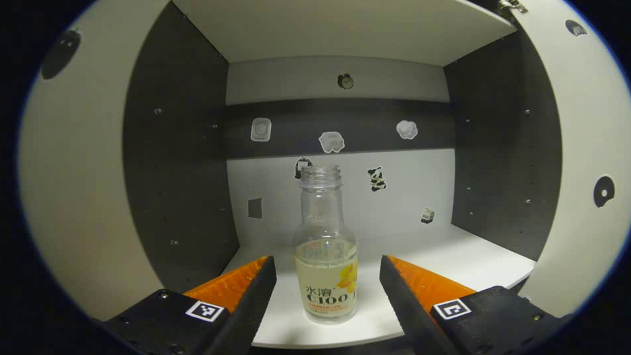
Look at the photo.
Is the surface at (327, 261) at less than 3 inches from the camera?
1) No 2) Yes
=> 1
From the surface at (496, 222), how far is the surface at (366, 77)?
1) 16.0 inches 2) 10.0 inches 3) 40.5 inches 4) 25.4 inches
=> 1
Is it the case that the surface at (496, 222) is closer to the camera than the surface at (317, 231)?
1) Yes 2) No
=> 2
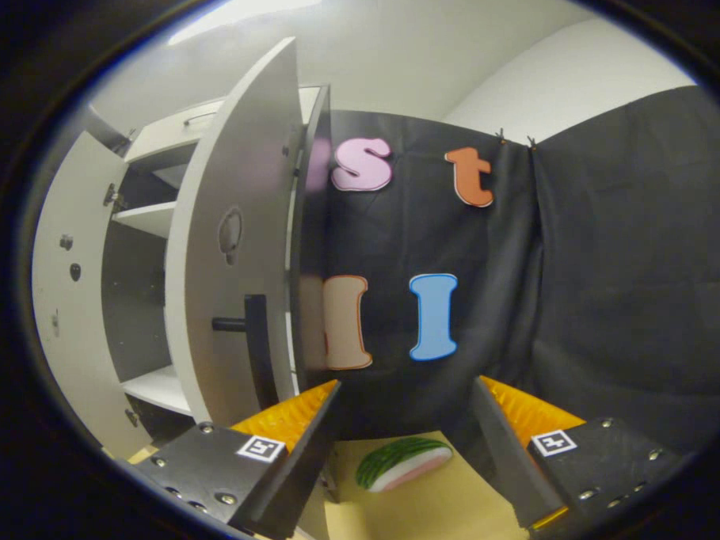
Is the surface at (487, 172) at less than 20 inches from the camera?
1) Yes 2) No
=> 2
From the surface at (424, 235), how far is the surface at (591, 316)?
1) 24.8 inches 2) 89.8 inches 3) 47.2 inches
=> 1
Is it the case that the surface at (420, 89) is closer to the camera than the surface at (596, 370)?
1) Yes 2) No
=> 2
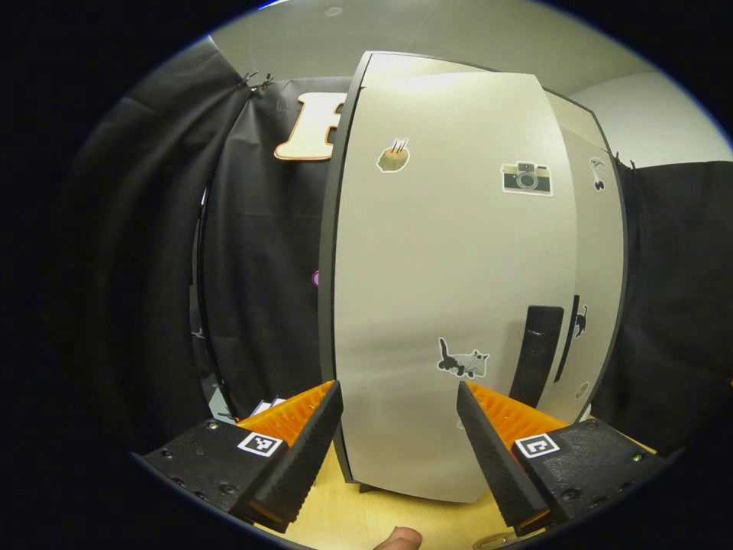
Is the surface at (363, 140) at less than 5.2 inches from the camera?
1) No 2) Yes
=> 1
From the surface at (300, 429), how far is the surface at (407, 225)?
1) 8.5 inches 2) 17.1 inches
=> 1
Is it the case that the surface at (227, 282) is closer to the camera than the surface at (366, 260)?
1) No 2) Yes
=> 1
